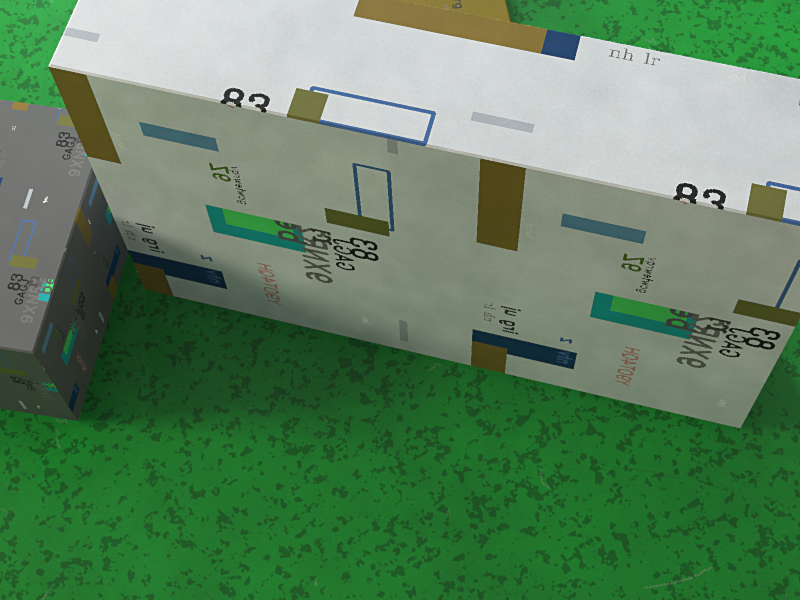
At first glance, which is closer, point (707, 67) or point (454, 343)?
point (707, 67)

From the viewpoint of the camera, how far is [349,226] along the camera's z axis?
563mm

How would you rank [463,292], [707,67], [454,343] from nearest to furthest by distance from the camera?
[707,67] < [463,292] < [454,343]

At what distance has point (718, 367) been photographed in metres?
0.589

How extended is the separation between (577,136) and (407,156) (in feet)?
0.201

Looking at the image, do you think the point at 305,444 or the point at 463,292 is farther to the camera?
the point at 305,444

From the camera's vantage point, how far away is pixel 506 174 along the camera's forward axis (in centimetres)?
49.6

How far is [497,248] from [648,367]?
0.105 m

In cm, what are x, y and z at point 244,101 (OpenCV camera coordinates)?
(-5.6, -7.2, 50.3)

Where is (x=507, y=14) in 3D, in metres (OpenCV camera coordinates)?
(0.055, -0.147, 0.715)

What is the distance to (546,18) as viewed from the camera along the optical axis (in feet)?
2.445

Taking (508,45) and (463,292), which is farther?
(463,292)

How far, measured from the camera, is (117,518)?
2.067 ft

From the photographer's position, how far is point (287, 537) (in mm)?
624

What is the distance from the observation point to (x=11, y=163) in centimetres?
62.1

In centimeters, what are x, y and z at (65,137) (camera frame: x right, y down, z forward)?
(-15.1, -7.3, 62.6)

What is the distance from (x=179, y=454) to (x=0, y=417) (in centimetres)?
8.8

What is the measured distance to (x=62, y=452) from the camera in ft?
2.115

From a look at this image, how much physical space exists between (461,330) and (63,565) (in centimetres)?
20.7

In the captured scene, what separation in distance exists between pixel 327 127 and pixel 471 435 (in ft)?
0.652

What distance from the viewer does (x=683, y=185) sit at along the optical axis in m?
0.483

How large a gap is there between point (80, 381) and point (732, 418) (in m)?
0.300

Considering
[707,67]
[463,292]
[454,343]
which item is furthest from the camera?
[454,343]
